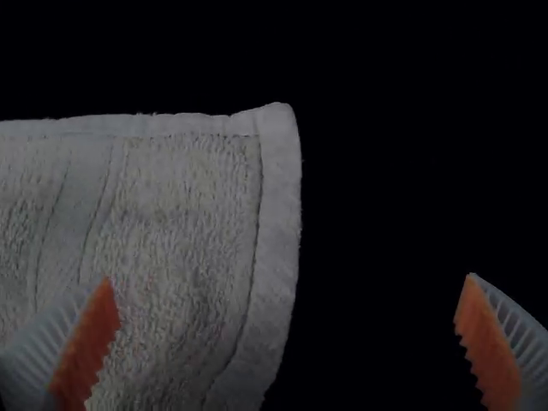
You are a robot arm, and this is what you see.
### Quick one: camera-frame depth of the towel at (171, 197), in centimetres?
Around 15.5 centimetres

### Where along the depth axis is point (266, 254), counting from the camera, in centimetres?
Around 14.5 centimetres

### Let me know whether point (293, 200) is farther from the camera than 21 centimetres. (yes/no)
No

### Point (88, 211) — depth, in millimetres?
Around 156 millimetres

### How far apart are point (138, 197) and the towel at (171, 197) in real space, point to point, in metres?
Around 0.012 metres

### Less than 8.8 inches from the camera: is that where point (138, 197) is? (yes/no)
Yes

